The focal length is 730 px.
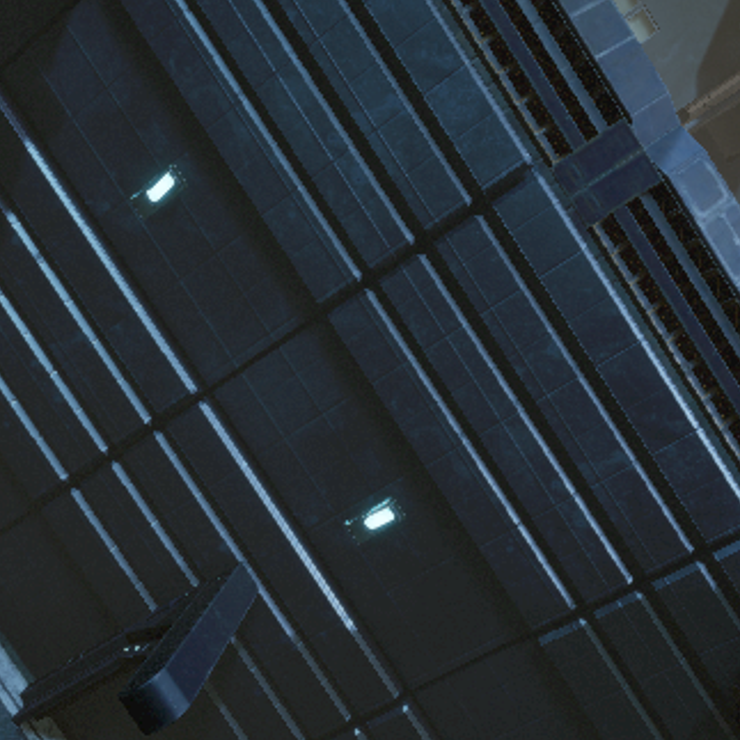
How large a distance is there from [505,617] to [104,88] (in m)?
10.3

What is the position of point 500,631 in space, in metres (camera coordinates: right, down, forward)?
(2.03, 4.17, 11.66)

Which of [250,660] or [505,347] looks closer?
[505,347]

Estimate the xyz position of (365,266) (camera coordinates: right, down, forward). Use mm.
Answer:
(-112, -1493, 10986)

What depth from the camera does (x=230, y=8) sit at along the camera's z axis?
35.0ft

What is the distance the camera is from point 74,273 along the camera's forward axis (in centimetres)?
1142

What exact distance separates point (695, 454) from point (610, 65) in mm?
5590

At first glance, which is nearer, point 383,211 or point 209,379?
point 383,211

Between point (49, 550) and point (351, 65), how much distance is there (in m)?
9.38

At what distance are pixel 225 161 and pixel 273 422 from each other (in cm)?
404

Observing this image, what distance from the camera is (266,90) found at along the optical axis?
1078 cm

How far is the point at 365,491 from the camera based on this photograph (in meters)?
11.6

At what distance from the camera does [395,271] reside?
11.0m

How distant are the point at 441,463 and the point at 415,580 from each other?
204 cm

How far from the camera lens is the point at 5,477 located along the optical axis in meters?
12.2

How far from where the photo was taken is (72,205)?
11.4 m

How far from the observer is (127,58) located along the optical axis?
438 inches

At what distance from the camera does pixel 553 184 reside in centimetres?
1096

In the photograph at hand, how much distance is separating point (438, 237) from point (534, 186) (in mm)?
1505

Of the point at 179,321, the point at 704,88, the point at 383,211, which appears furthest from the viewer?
the point at 704,88

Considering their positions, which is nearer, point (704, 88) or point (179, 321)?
point (179, 321)

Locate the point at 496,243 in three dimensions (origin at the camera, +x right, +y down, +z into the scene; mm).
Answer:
(1736, -1753, 10761)

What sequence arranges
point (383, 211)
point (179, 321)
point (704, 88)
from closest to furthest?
1. point (383, 211)
2. point (179, 321)
3. point (704, 88)
